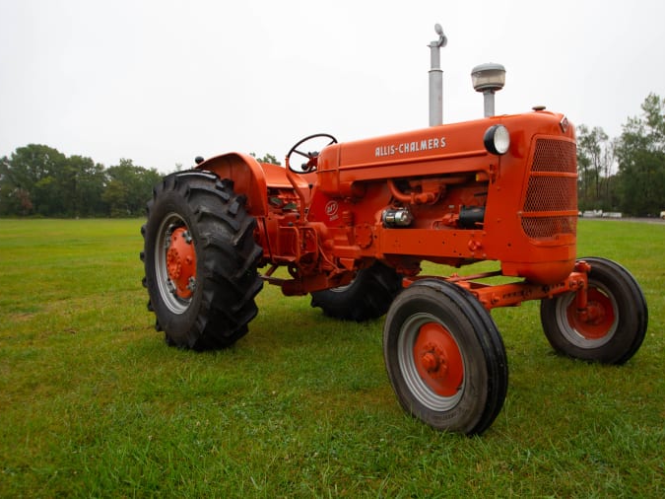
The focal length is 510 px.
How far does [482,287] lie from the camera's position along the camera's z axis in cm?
306

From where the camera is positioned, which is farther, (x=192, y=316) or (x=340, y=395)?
(x=192, y=316)

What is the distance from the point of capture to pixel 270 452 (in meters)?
2.60

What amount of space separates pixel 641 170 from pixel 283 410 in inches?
2505

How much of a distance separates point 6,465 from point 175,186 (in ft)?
8.73

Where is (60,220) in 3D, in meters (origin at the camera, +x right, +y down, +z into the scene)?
(-30.84, -3.32, 60.01)

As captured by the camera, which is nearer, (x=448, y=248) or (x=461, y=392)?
(x=461, y=392)

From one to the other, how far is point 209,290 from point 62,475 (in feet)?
5.84

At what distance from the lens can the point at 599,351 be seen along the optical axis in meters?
3.76

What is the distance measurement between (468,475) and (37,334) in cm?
456

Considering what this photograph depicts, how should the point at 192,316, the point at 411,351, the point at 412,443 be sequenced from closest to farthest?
the point at 412,443 → the point at 411,351 → the point at 192,316

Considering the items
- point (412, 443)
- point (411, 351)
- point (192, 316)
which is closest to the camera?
point (412, 443)

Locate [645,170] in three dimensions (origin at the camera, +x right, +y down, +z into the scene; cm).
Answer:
(3510, -889, 5471)

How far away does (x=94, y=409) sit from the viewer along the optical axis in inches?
126

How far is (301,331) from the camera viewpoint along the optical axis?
514 centimetres

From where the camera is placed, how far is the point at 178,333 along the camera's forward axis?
4424 millimetres

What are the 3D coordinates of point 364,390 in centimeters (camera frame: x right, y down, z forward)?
(22, 96, 347)

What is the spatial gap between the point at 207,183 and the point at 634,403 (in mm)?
3646

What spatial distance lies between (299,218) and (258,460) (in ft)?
8.39

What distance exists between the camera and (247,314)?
4.18 metres

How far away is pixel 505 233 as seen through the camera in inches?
118

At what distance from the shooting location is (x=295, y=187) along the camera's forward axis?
478cm
